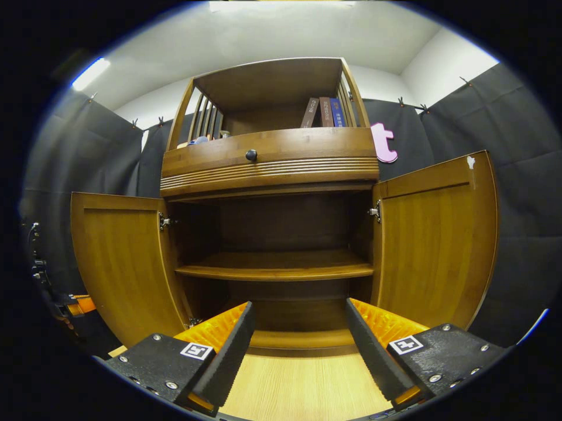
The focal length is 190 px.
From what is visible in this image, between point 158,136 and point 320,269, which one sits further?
point 158,136

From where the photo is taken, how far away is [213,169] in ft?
1.387

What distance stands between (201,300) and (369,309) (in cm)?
65.8

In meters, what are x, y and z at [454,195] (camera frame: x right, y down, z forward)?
(0.206, -0.024, 0.150)

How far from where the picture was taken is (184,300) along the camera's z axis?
1.539ft

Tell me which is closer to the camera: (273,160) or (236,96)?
(273,160)

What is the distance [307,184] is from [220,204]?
571 mm

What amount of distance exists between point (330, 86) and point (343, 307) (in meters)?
1.119

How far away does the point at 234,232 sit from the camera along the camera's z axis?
846 mm

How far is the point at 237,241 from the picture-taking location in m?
0.842

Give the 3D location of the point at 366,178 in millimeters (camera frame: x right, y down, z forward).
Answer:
(185, -81, 374)

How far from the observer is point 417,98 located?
3.305 feet

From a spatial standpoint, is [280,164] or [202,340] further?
[280,164]

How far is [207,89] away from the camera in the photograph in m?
0.612

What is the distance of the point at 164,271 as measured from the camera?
42.4 centimetres

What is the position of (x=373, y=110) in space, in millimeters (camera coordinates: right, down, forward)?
(600, -772, 964)

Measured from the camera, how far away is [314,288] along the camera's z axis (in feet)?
2.630

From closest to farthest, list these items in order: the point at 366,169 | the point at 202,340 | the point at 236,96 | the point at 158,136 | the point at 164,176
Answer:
the point at 202,340 → the point at 366,169 → the point at 164,176 → the point at 236,96 → the point at 158,136

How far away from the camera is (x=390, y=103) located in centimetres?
95.6

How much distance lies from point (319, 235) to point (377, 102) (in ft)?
3.703

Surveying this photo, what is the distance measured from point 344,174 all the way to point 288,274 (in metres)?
0.300

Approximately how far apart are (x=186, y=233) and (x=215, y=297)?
1.166 feet

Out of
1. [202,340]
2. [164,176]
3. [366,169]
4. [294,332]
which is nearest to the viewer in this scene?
[202,340]
